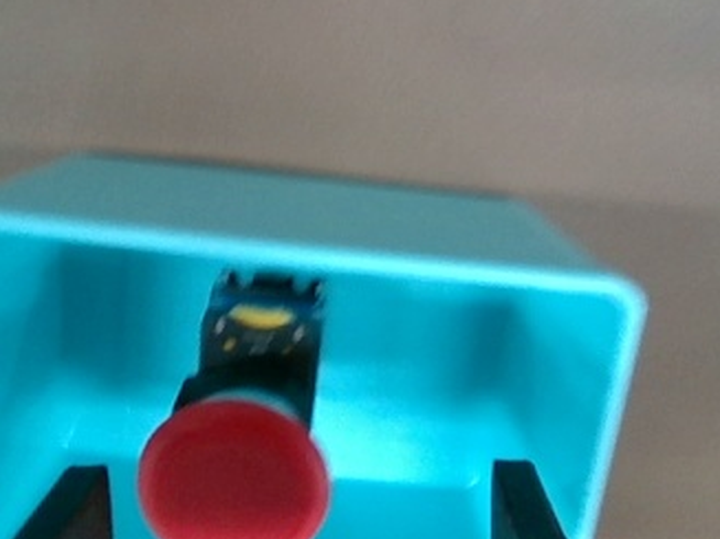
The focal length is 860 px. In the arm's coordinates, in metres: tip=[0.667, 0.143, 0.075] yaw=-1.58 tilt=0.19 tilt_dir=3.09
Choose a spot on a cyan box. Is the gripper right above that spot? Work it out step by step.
Cyan box: pixel (53, 287)
Where the gripper would land: (304, 492)
Error right in the image: about -0.073 m
Error up in the image: about 0.013 m
Image right, in the arm's axes = (cos(yaw), sin(yaw)) = (cos(-1.58), sin(-1.58)) = (-0.009, -1.000)
Image up, in the arm's axes = (-sin(yaw), cos(yaw)) = (1.000, -0.009)
Move = error right * image right + error up * image up = -0.073 * (-0.009, -1.000) + 0.013 * (1.000, -0.009) = (0.014, 0.073) m
New position = tip + move = (0.667, 0.143) + (0.014, 0.073) = (0.681, 0.216) m
Length of the move = sqrt(0.014^2 + 0.073^2) = 0.074 m
Lined up (within 0.02 m)? 0.074 >= 0.02, so no
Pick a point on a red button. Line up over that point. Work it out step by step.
Red button: pixel (234, 485)
Where the gripper would land: (304, 492)
Error right in the image: about -0.014 m
Error up in the image: about 0.002 m
Image right, in the arm's axes = (cos(yaw), sin(yaw)) = (cos(-1.58), sin(-1.58)) = (-0.009, -1.000)
Image up, in the arm's axes = (-sin(yaw), cos(yaw)) = (1.000, -0.009)
Move = error right * image right + error up * image up = -0.014 * (-0.009, -1.000) + 0.002 * (1.000, -0.009) = (0.002, 0.014) m
New position = tip + move = (0.667, 0.143) + (0.002, 0.014) = (0.669, 0.157) m
Length of the move = sqrt(0.002^2 + 0.014^2) = 0.014 m
Lined up before the move (within 0.02 m)? 0.014 < 0.02, so yes
